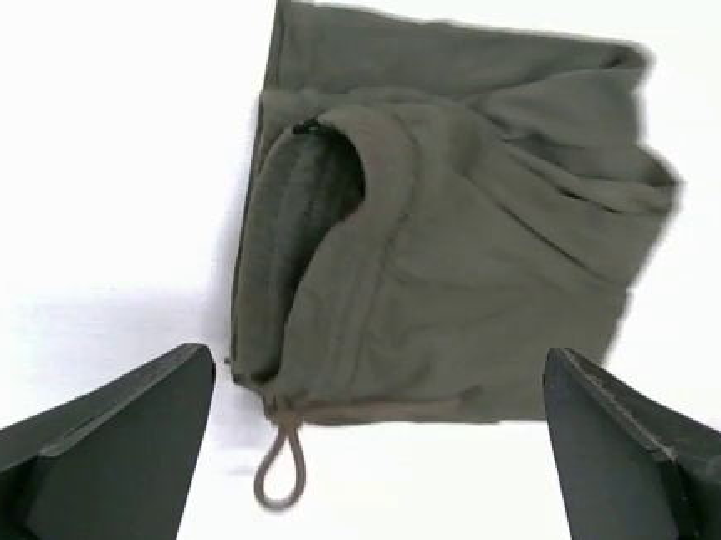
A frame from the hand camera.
Q1. camera to point [569, 407] distance pls
A1. about 0.124m

Q2. Camera distance of the shorts at pixel [445, 239]?
A2. about 0.392m

Q3. How far apart are the shorts at pixel [445, 239] and point [362, 301] in real space, point to point?
A3. about 0.062m

Q4. What depth would a depth sensor at the camera report for point [574, 226]?
A4. about 0.404m

Q5. Estimate the distance from the camera to point [557, 82].
A5. about 0.379m

Q6. Give the 3D distance separating point [517, 330] and point [569, 407].
A6. about 0.303m

